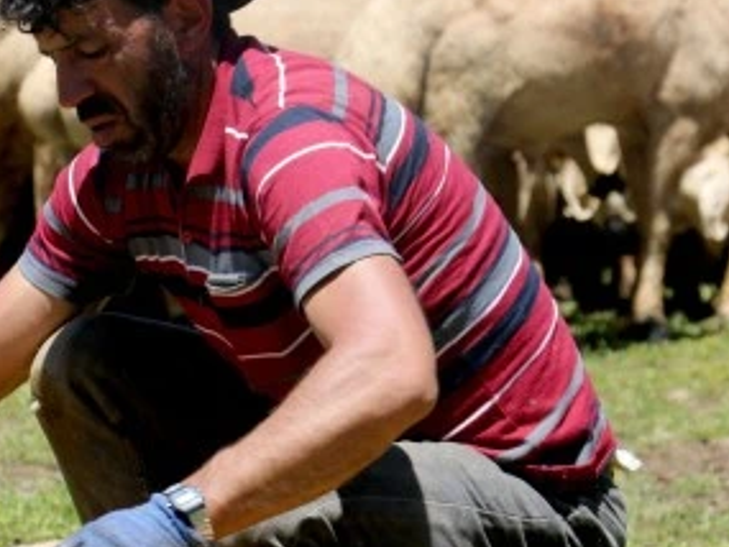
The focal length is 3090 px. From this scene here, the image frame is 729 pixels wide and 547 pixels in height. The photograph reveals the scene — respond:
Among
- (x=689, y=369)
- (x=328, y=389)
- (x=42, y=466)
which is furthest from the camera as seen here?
(x=689, y=369)

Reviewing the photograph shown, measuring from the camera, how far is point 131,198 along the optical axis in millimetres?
5544

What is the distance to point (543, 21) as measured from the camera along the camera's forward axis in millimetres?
14710

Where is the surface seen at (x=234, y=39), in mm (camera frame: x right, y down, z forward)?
(-232, -417, 5507)

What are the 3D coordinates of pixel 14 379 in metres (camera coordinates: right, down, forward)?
(-0.66, 0.20, 5.82)

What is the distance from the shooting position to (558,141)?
1650 cm

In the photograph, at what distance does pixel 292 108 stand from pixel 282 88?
0.07 meters

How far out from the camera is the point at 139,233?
18.3ft

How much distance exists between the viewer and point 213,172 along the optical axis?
534cm

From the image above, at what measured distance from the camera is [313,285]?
5092mm

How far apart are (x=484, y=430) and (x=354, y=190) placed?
2.23 ft

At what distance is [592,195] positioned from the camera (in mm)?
18249

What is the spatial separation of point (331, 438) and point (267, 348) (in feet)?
1.83

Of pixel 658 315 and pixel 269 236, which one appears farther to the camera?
pixel 658 315

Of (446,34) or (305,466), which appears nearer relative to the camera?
(305,466)

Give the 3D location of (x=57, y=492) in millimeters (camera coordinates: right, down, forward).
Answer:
(-1013, 723, 10161)

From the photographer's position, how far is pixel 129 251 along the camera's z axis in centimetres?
567

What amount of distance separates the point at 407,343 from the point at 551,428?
0.73m

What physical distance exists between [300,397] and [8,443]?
21.8 feet

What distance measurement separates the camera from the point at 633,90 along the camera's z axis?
1533cm

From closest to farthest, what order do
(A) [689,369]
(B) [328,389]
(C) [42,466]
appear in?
1. (B) [328,389]
2. (C) [42,466]
3. (A) [689,369]

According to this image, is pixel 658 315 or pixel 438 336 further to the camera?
pixel 658 315

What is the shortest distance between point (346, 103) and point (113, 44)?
42 cm
